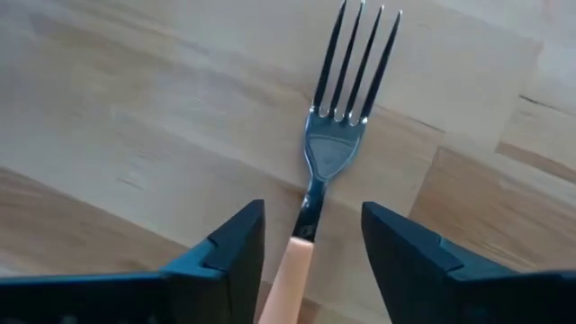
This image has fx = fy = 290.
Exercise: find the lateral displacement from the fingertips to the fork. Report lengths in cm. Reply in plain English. The lateral move that lines the hand up with the fork is 0.6 cm to the right.
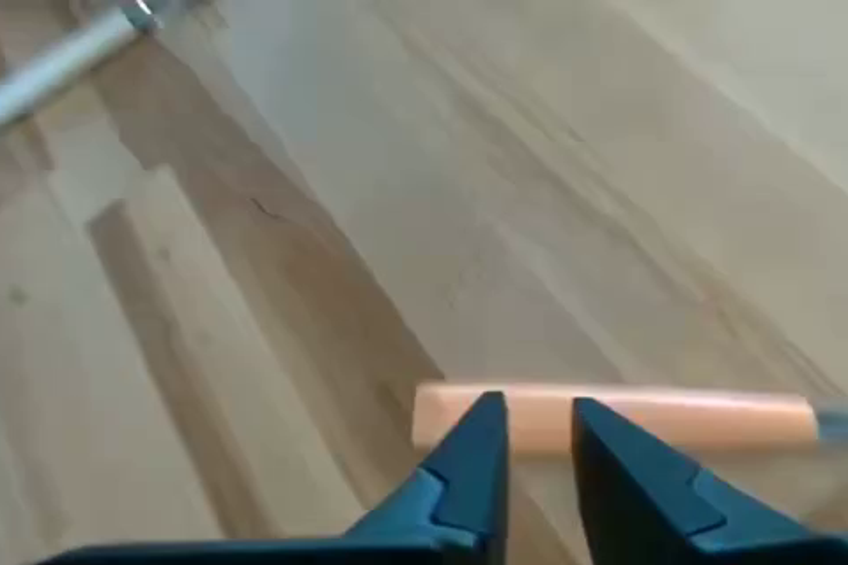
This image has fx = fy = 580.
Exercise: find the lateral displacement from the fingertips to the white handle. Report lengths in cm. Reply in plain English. The lateral move that lines the hand up with the white handle is 24.2 cm to the left.
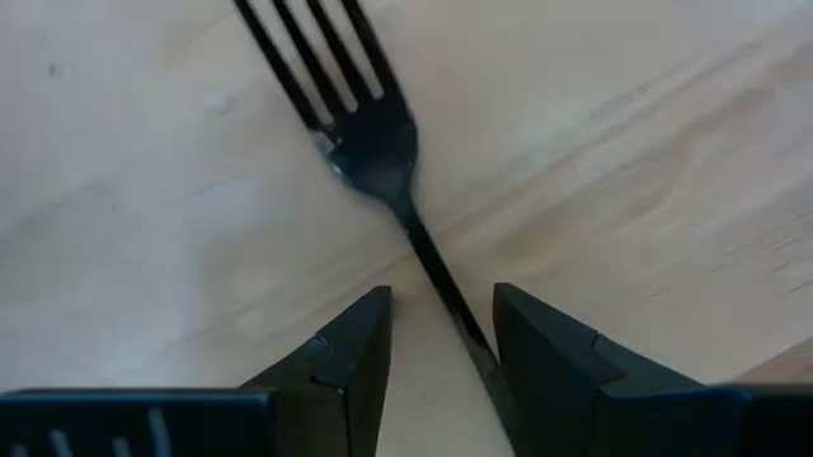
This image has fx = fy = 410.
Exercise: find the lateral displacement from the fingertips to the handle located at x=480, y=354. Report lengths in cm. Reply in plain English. The lateral move that lines the hand up with the handle is 0.9 cm to the right.
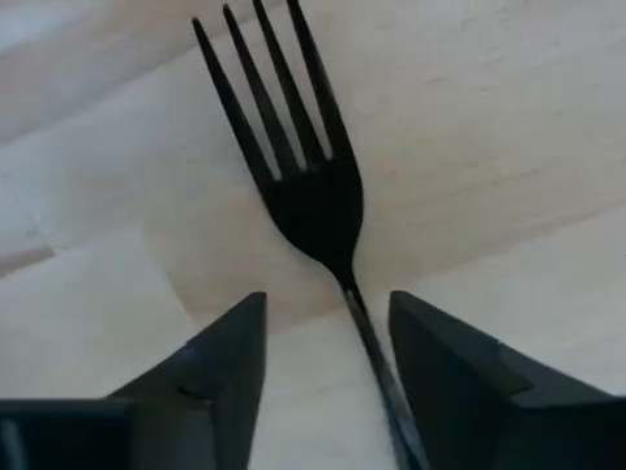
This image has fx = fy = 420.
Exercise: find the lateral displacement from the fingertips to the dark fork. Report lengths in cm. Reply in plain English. The lateral move that lines the hand up with the dark fork is 0.5 cm to the left.
